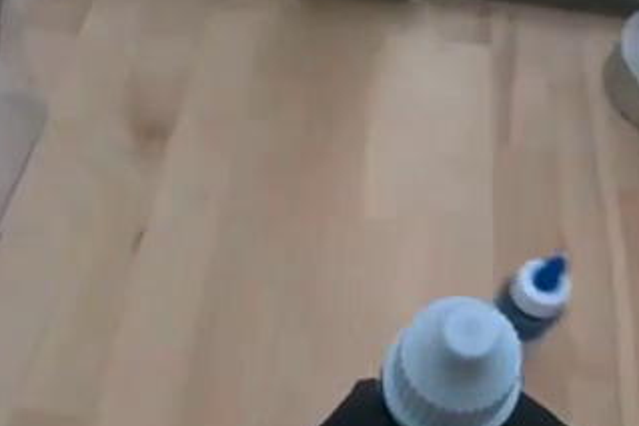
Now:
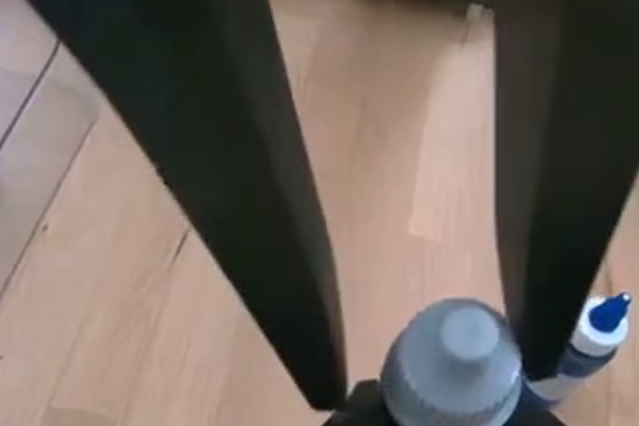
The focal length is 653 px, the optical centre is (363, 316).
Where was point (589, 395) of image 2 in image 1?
[544, 360]
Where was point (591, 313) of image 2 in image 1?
[533, 273]
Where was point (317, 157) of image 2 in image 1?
[267, 147]
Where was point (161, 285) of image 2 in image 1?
[118, 284]
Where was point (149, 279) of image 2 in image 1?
[106, 279]
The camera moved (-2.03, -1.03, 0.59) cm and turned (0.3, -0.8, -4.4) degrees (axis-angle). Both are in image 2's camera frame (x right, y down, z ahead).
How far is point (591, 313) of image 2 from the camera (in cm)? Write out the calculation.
Match in image 1: (533, 273)
Lens distortion: small
Without the rotation = (533, 273) rotated by (-0.3, 0.8, 4.4) degrees = (545, 290)
Shift in x = 545 - 591 = -46 px
Pixels from centre = 545 - 363 = 182 px
Depth = (focal length * move right - pixels from centre * move ahead) / shift = (653 * (-2.03) - 182 * 0.59) / (-46) = (-1325.59 - 107.38) / (-46) = -1432.97 / (-46) = 31.2 cm
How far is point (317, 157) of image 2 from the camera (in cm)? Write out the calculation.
Match in image 1: (267, 147)
Lens distortion: small
Without the rotation = (267, 147) rotated by (-0.3, 0.8, 4.4) degrees = (289, 144)
Shift in x = 289 - 317 = -28 px
Pixels from centre = 289 - 363 = -74 px
Depth = (focal length * move right - pixels from centre * move ahead) / shift = (653 * (-2.03) - (-74) * 0.59) / (-28) = (-1325.59 - (-43.66)) / (-28) = -1281.93 / (-28) = 45.8 cm
